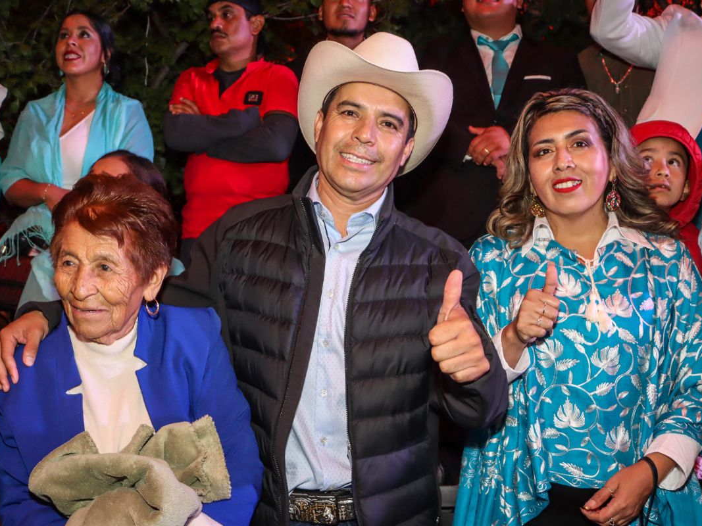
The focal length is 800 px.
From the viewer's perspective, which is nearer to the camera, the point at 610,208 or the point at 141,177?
the point at 610,208

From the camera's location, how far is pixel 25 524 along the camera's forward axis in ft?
7.15

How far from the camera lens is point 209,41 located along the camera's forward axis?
497 cm

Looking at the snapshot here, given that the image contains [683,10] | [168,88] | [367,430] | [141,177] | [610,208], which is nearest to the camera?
[367,430]

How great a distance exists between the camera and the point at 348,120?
9.13 ft

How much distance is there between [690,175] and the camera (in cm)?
374

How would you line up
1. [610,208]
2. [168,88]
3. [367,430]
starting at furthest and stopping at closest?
1. [168,88]
2. [610,208]
3. [367,430]

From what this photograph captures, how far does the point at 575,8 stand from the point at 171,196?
132 inches

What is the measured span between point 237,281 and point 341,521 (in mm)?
833

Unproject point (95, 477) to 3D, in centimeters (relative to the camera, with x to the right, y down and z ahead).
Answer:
(-67, 56, 210)

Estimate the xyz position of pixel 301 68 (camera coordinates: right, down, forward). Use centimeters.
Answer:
(-27, -108, 446)

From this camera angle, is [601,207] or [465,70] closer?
[601,207]

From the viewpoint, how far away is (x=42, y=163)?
4.10 metres

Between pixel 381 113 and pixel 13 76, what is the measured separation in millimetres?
3298

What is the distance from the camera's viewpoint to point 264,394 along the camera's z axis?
2519 millimetres

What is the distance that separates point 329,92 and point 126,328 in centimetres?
113

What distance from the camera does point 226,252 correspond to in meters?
2.70

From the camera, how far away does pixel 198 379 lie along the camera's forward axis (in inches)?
93.9

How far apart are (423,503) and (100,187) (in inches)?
55.3

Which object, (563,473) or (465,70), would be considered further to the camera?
(465,70)

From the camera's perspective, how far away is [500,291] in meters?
2.86

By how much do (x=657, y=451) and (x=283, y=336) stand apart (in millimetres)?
1268

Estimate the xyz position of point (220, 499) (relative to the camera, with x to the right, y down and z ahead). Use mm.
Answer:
(-368, 665, 2256)
